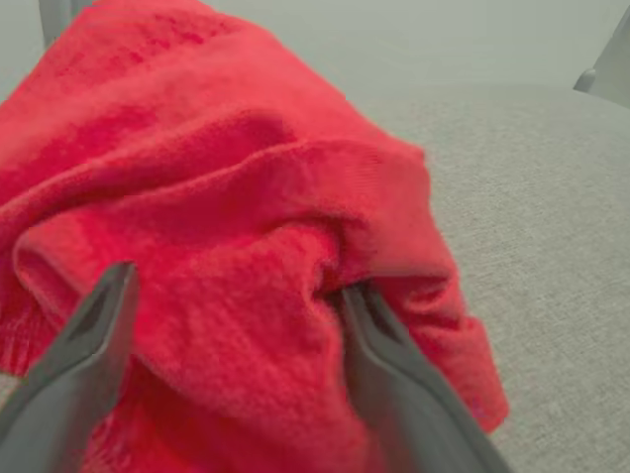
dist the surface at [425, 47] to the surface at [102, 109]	69.5 cm
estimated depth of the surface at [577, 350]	21.0 cm
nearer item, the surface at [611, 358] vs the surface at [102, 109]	the surface at [102, 109]
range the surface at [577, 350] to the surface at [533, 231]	7.9 cm
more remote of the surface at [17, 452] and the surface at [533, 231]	the surface at [533, 231]
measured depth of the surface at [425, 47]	74.3 cm
